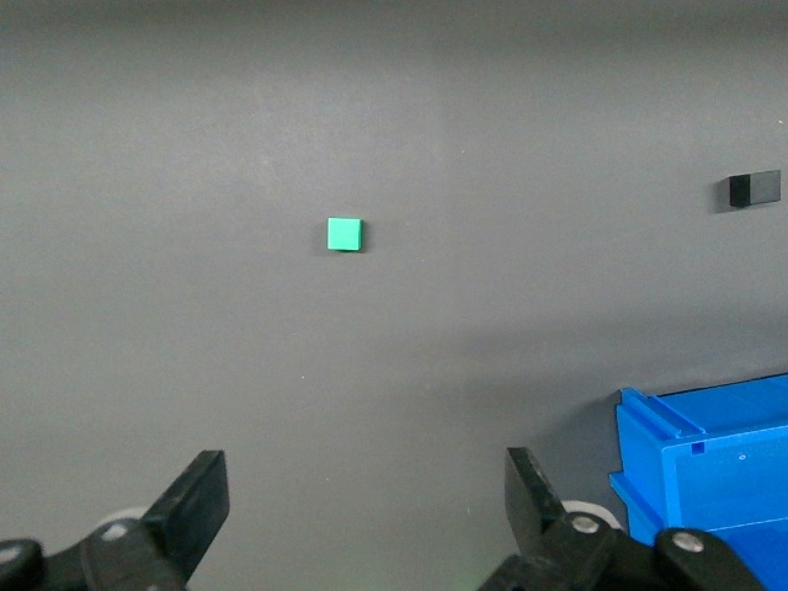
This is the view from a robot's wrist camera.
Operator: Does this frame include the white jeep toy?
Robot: Nope.
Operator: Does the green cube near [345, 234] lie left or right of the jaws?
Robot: Left.
